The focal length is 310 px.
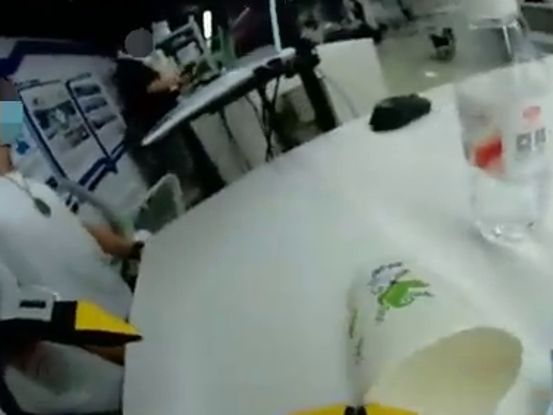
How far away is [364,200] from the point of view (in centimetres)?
30.2

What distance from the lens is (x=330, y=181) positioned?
0.363 m

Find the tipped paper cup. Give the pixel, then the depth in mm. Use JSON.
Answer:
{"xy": [430, 351], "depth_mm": 82}

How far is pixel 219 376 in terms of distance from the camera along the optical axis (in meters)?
0.209

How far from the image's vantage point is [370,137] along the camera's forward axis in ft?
1.379

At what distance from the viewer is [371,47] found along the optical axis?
5.374 feet

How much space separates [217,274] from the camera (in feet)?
1.039

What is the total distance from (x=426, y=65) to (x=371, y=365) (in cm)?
414.1

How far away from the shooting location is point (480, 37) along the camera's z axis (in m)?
0.123

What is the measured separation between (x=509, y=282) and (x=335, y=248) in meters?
0.146

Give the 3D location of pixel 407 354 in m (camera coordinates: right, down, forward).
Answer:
(0.040, 0.046, 0.084)

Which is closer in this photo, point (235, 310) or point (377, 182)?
point (235, 310)

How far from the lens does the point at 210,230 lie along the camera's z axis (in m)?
0.404

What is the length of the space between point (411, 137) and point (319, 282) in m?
0.244

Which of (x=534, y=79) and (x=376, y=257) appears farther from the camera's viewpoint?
(x=376, y=257)

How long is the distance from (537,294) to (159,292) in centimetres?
37.5

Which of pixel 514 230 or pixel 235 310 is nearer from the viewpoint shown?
pixel 514 230

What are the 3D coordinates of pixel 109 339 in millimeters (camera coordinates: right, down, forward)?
(-119, 81, 176)
